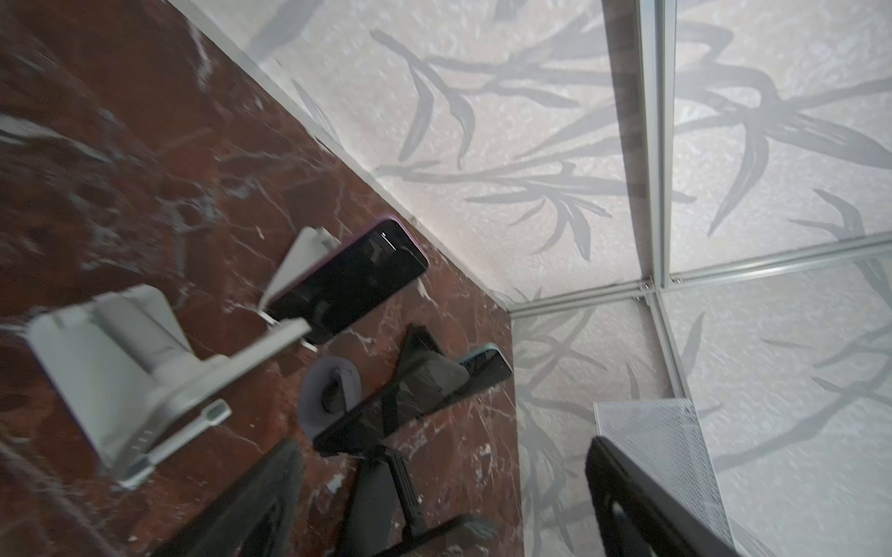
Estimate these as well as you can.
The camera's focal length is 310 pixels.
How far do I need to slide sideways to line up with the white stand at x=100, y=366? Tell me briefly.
Just about 21.6 cm to the left.
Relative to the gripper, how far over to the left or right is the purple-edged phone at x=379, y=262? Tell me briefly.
From here, 5.6 cm to the left.
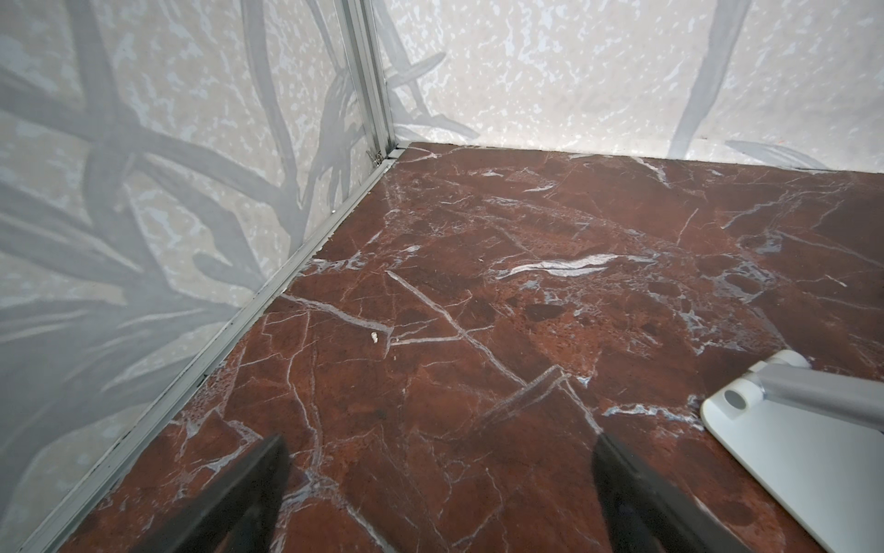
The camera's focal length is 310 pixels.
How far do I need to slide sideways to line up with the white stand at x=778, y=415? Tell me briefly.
Just about 15.8 cm to the right.
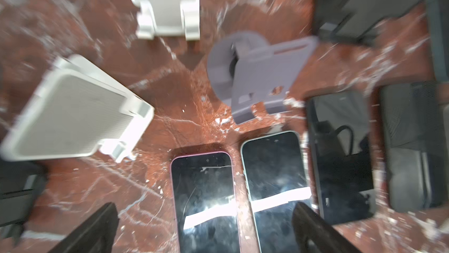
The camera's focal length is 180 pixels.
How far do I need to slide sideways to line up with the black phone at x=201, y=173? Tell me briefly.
Just about 0.2 cm to the left.
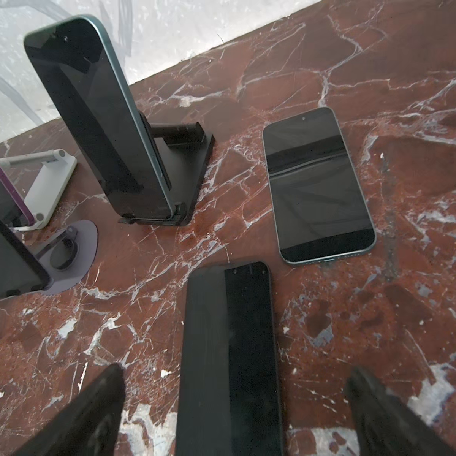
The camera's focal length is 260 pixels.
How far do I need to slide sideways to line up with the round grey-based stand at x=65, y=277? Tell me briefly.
Just about 17.7 cm to the left.
